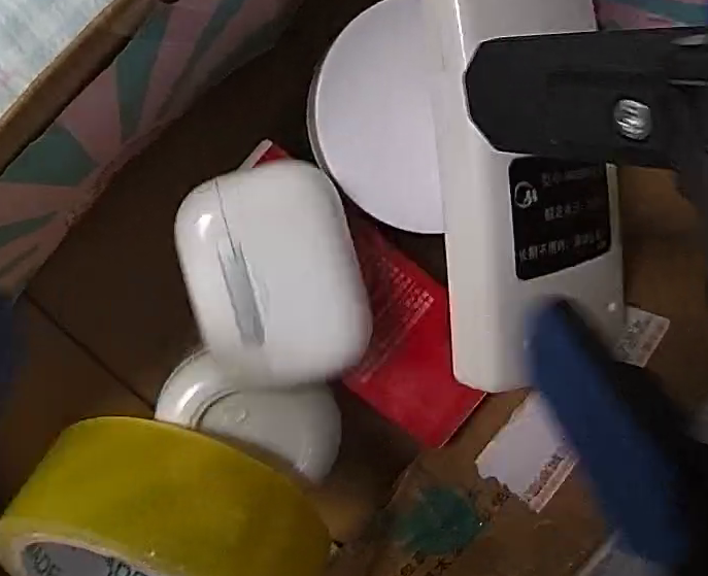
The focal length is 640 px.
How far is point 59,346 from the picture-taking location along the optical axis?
0.667 ft

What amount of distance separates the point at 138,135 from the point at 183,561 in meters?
0.120

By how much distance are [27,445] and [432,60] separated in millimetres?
186

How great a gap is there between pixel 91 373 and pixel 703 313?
193 millimetres

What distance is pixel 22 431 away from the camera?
0.663ft

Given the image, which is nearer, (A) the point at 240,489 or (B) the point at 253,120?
(A) the point at 240,489

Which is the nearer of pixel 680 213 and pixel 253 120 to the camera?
pixel 680 213

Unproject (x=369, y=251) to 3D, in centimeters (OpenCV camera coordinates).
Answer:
(0.4, -1.0, 18.4)

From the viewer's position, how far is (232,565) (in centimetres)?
14.5

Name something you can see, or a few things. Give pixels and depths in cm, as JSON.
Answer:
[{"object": "cardboard box", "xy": [111, 29], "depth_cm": 11.1}, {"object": "earbud case", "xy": [270, 274], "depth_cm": 15.8}]

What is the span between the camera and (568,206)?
0.503ft

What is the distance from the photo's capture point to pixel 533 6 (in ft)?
0.464

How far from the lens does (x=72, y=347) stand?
0.671ft

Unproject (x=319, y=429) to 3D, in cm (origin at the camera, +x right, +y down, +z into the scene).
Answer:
(-0.9, 4.1, 18.2)

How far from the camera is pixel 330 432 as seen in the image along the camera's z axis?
0.184 meters

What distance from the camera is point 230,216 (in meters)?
0.155

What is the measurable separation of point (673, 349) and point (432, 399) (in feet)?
0.240

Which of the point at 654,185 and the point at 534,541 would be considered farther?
the point at 654,185
